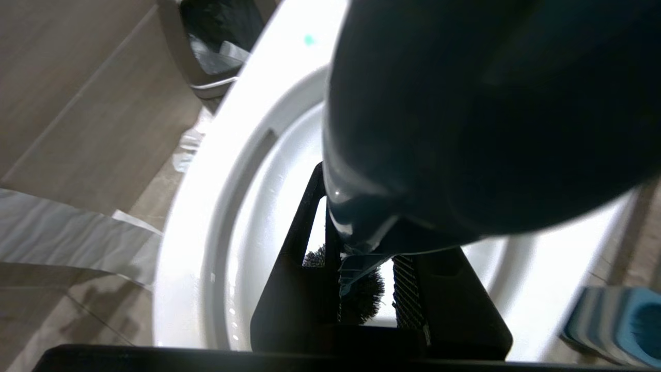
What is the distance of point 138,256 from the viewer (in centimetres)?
65.2

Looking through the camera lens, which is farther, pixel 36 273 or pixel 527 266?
pixel 36 273

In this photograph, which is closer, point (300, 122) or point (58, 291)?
point (300, 122)

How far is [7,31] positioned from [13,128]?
0.448 ft

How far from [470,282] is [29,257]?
2.016 ft

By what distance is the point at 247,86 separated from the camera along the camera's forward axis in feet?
1.14

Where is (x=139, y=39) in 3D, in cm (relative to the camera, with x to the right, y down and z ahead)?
(-34.1, -25.5, 57.8)

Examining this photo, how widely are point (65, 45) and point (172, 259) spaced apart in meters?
0.41

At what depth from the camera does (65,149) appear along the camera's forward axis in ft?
1.83

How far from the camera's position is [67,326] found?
2.304 ft

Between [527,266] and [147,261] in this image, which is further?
[147,261]

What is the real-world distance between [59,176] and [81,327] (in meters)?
0.35

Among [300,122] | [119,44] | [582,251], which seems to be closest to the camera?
[582,251]

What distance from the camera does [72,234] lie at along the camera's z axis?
20.20 inches

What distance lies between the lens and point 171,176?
2.570 ft

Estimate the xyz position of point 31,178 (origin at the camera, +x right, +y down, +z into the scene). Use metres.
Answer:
(-0.490, -0.009, 0.530)

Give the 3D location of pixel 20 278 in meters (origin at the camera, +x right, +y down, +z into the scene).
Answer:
(-0.585, 0.177, 0.611)

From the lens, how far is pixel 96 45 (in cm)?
51.9

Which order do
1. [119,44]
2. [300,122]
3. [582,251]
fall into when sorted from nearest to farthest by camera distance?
[582,251] < [300,122] < [119,44]

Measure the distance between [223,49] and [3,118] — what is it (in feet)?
1.17

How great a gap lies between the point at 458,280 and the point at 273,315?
0.149 feet

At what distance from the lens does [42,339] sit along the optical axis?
0.70 m

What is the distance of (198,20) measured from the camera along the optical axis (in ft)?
1.94
